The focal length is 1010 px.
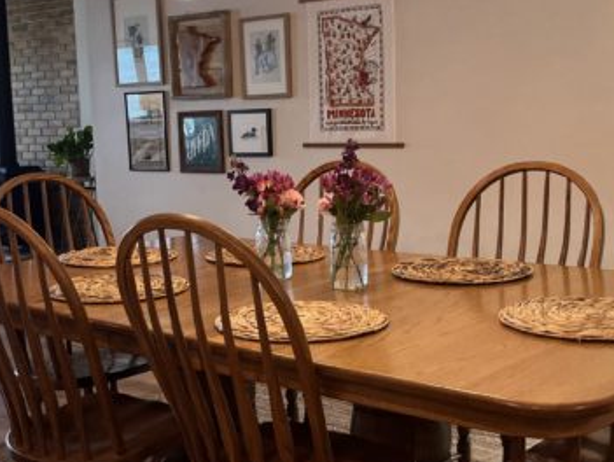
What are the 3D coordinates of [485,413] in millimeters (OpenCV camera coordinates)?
(293, 302, 1680)

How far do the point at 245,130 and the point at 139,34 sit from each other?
84 cm

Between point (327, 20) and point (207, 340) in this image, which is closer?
point (207, 340)

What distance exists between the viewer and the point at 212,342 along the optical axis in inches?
79.0

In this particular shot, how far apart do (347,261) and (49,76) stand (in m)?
6.42

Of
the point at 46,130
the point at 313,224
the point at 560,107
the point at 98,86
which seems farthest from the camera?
the point at 46,130

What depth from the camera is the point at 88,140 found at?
24.3 feet

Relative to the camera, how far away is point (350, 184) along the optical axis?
7.91 ft

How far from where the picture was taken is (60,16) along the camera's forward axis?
8168mm

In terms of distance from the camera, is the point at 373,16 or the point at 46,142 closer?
the point at 373,16

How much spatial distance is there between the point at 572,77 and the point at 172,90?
6.83 feet

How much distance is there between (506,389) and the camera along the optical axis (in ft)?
5.57

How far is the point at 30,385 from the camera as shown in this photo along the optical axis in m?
2.33

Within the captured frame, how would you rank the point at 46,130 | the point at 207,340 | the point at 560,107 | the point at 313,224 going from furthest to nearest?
the point at 46,130 → the point at 313,224 → the point at 560,107 → the point at 207,340

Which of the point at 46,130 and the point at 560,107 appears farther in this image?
the point at 46,130

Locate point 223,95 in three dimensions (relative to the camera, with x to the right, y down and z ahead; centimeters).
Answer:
(-40, -64, 475)

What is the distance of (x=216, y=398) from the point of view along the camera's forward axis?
6.36 ft

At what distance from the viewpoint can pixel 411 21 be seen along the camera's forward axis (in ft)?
13.3

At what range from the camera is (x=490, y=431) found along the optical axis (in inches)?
66.6

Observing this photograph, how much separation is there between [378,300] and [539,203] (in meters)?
1.62

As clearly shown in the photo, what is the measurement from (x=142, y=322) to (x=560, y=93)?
2198 millimetres

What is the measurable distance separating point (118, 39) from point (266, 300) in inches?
123

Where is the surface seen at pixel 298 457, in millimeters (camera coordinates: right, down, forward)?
(-20, 497, 2209)
